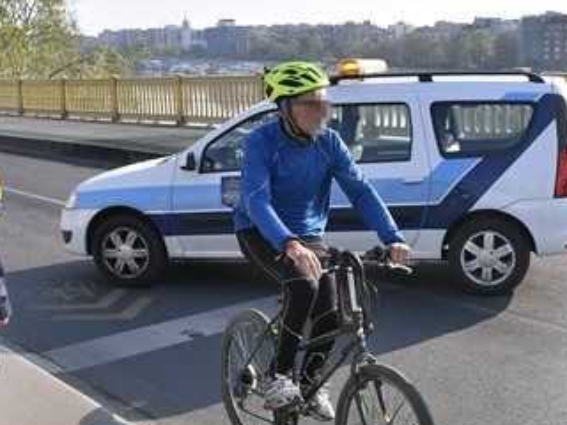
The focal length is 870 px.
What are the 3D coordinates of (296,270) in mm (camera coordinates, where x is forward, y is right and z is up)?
(3686, 56, -244)

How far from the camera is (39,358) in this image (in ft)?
19.5

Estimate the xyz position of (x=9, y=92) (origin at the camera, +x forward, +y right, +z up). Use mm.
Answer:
(33485, -10439, 4558)

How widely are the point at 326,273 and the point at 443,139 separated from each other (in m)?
3.83

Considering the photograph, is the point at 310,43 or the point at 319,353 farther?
the point at 310,43

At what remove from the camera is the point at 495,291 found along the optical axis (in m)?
7.14

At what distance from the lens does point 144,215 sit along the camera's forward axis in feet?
25.3

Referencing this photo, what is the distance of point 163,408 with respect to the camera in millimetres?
5029

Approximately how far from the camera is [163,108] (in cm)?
2340

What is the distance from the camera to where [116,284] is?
788 cm

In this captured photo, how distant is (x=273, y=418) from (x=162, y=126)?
19.3 metres

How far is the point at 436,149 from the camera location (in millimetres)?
7189

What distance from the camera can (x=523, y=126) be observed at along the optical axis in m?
7.12

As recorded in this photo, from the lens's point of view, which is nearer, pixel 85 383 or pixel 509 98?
pixel 85 383

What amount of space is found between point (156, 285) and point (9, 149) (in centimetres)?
1500

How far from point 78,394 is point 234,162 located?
3155 millimetres

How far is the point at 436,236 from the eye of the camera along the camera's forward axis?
7195 mm

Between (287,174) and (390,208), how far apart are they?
350 centimetres

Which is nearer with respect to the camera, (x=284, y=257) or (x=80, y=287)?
(x=284, y=257)

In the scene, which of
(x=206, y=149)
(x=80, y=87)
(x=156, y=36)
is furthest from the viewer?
(x=156, y=36)

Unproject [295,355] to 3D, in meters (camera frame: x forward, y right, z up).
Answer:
(3.96, 0.05, -0.65)

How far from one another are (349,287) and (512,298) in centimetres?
389

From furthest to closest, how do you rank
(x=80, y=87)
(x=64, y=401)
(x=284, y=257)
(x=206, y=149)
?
(x=80, y=87), (x=206, y=149), (x=64, y=401), (x=284, y=257)
